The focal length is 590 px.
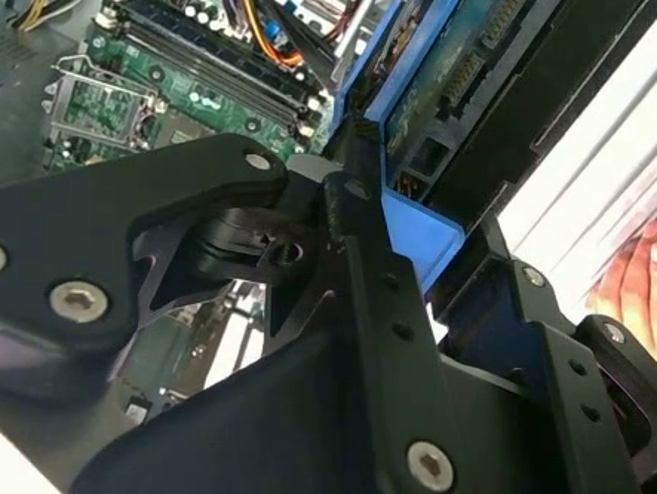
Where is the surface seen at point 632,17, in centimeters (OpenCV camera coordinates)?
(5.6, -4.2, 10.2)

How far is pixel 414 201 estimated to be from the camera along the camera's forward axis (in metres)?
0.130

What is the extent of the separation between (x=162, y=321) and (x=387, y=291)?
1.377ft

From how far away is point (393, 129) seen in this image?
143mm

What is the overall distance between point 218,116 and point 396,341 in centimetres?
38.0

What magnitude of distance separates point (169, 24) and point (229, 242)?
0.328 m

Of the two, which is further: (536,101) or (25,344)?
(536,101)

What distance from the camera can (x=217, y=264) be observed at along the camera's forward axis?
10.7 cm

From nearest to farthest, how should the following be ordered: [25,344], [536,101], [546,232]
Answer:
[25,344] → [536,101] → [546,232]

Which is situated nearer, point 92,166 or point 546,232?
point 92,166

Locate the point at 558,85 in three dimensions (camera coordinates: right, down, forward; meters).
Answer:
(0.045, -0.032, 0.112)

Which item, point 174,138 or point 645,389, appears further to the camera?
point 174,138

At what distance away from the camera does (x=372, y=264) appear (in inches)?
3.59

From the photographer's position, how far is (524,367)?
0.096 metres

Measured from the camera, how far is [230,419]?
6.8 centimetres

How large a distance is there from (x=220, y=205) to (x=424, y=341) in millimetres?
41

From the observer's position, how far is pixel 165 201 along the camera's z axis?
8.9 cm

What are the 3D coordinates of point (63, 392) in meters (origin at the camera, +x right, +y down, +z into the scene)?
(-0.029, 0.016, 0.068)

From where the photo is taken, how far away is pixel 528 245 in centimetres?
48.7

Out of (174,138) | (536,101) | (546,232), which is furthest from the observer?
(546,232)

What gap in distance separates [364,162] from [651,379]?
0.070m

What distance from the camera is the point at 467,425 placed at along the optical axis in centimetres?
8.0

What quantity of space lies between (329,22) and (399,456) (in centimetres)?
32.0
